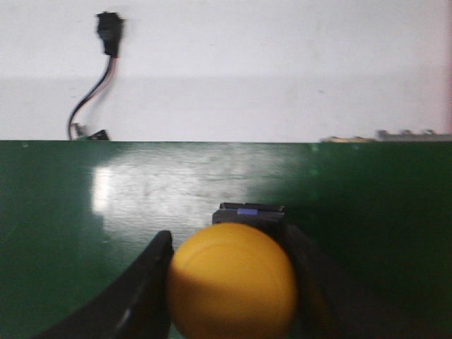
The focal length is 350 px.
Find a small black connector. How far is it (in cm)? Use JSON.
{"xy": [109, 27], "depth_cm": 32.3}
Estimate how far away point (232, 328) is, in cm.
8.6
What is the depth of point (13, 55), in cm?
34.8
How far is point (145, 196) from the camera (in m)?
0.237
